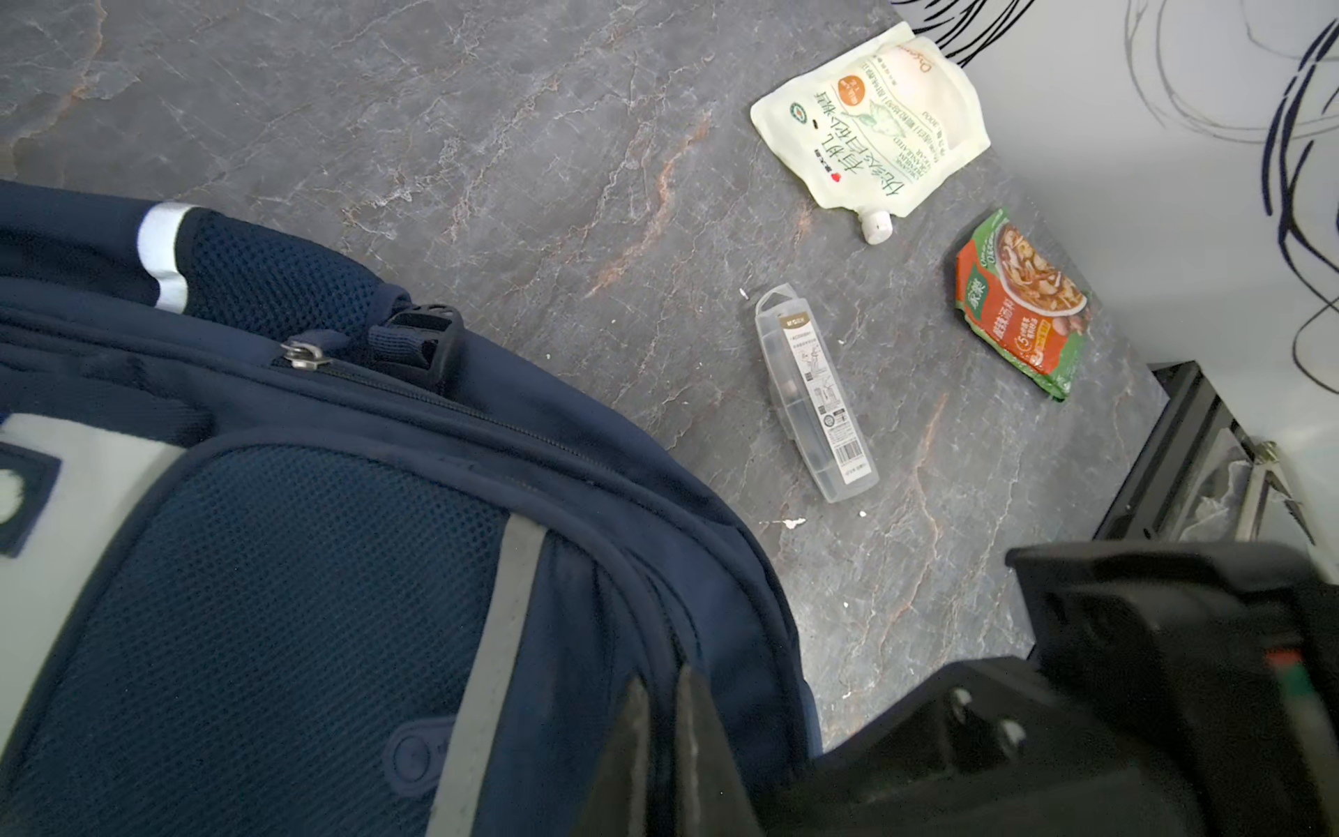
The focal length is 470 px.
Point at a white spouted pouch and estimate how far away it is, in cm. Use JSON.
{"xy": [869, 123], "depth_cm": 39.6}
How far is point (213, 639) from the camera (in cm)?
12.0
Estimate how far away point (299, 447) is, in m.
0.139
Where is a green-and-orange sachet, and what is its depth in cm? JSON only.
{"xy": [1015, 304], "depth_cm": 40.6}
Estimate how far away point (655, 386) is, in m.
0.295
